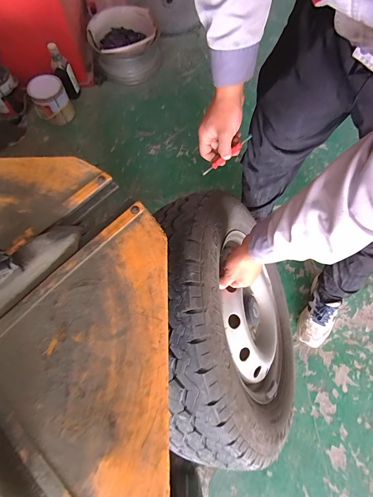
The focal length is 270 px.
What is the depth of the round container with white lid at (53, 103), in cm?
126.7
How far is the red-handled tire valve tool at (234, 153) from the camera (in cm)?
54.6
